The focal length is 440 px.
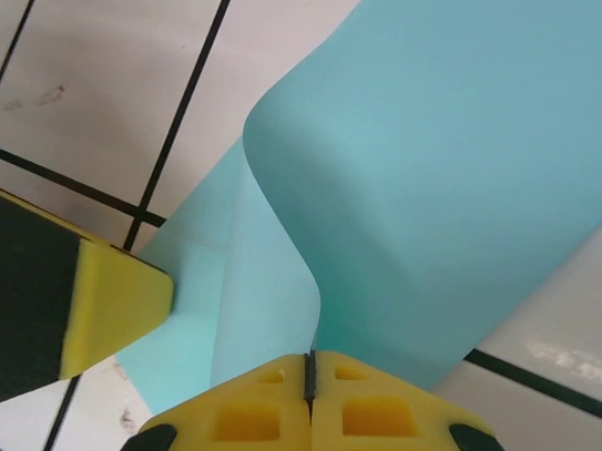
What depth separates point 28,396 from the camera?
0.159 meters

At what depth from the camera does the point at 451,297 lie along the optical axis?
117 mm

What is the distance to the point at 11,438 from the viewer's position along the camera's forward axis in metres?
0.159

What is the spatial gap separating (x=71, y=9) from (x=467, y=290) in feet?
0.625

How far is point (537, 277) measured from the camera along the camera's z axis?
0.365ft

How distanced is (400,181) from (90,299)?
0.089m

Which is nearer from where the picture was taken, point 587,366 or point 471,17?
point 587,366

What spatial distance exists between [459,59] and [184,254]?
0.105m

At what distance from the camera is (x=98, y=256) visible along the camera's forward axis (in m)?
0.110

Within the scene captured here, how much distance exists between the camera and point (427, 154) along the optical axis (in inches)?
4.91

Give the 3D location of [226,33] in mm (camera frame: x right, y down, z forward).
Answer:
(-26, -68, 154)

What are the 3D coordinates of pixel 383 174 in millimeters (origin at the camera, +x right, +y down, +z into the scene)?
(24, -15, 128)

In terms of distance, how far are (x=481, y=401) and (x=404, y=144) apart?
2.83 inches

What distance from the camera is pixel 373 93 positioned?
0.435ft

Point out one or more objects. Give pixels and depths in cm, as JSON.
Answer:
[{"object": "sheet", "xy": [479, 167], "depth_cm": 11.9}]

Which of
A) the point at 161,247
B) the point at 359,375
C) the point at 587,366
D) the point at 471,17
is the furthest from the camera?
the point at 161,247

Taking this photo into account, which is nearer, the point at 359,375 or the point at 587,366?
the point at 359,375

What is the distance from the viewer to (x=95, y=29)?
0.176 metres
